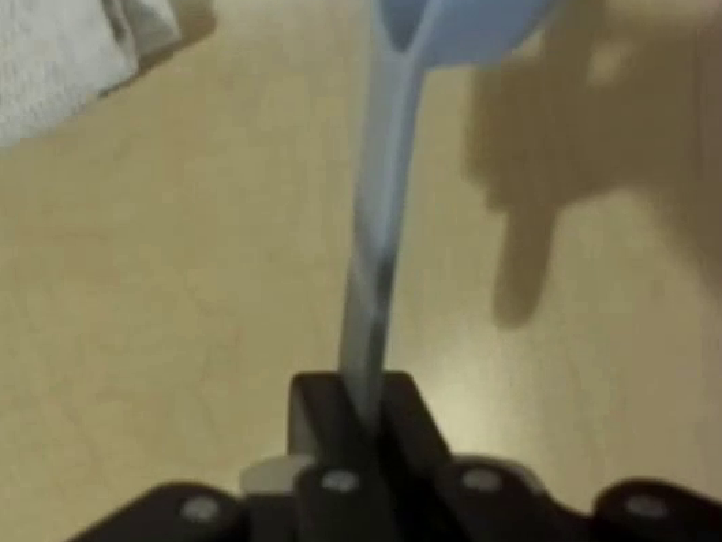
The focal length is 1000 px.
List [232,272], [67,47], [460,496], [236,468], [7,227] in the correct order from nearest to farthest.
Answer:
[460,496]
[67,47]
[7,227]
[232,272]
[236,468]

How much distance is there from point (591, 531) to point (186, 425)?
177 millimetres

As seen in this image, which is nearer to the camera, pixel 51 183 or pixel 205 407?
pixel 51 183

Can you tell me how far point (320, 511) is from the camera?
0.121 m

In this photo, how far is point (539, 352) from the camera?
1.052 ft

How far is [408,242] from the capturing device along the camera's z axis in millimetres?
293

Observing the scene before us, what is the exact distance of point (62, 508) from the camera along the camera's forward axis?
280 millimetres

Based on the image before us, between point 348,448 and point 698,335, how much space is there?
22.4cm

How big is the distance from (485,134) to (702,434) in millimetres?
136

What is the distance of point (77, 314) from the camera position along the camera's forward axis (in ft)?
0.865

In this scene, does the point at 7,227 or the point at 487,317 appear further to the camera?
the point at 487,317

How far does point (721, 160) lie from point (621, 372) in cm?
6.9

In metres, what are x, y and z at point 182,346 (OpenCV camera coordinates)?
(-0.050, 0.021, 0.278)

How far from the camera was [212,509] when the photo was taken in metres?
0.117

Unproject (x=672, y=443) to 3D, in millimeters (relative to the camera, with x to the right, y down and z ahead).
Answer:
(100, 57, 350)

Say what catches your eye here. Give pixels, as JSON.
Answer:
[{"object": "light grey spoon", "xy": [393, 154]}]

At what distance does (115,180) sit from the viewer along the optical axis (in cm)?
25.7

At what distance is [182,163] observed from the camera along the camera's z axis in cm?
26.2
